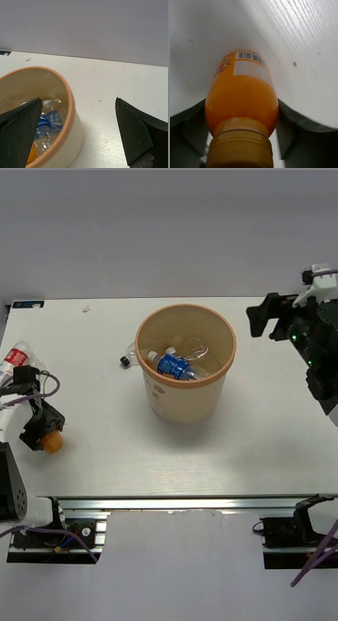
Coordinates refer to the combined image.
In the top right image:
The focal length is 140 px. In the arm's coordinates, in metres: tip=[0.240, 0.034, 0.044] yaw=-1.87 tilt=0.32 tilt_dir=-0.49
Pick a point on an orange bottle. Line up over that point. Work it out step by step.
Orange bottle: at (241, 94)
Where the gripper would land: (242, 83)
Gap right in the picture ≈ -0.001 m
Gap up in the picture ≈ 0.040 m (measured in the arm's xy plane; from this camera angle, the point appears below the landing spot)
Picture right, in the arm's axes = (cos(yaw), sin(yaw)) = (cos(-1.87), sin(-1.87)) = (-0.295, -0.956)
Picture up, in the arm's axes = (-sin(yaw), cos(yaw)) = (0.956, -0.295)
Move = gap right * picture right + gap up * picture up = -0.001 * (-0.295, -0.956) + 0.040 * (0.956, -0.295) = (0.039, -0.011) m
New position = tip + move = (0.240, 0.034) + (0.039, -0.011) = (0.279, 0.023) m
Distance to move = sqrt(0.039^2 + (-0.011)^2) = 0.041 m
Already lined up (within 0.02 m)? 0.041 >= 0.02, so no
